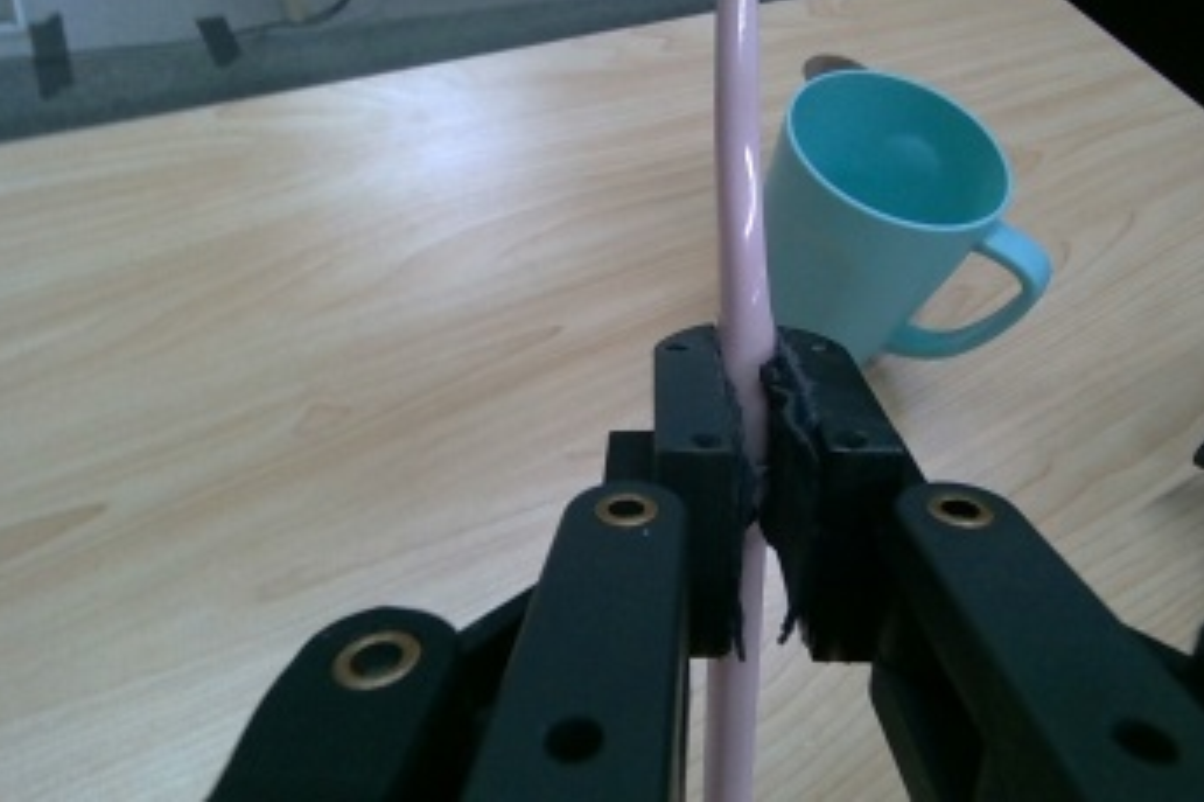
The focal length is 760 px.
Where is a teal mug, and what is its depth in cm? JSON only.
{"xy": [887, 176], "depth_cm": 33.0}
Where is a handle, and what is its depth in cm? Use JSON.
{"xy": [1009, 250], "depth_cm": 27.1}
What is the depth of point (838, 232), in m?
0.263
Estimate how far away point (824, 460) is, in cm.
7.8
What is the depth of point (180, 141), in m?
0.347
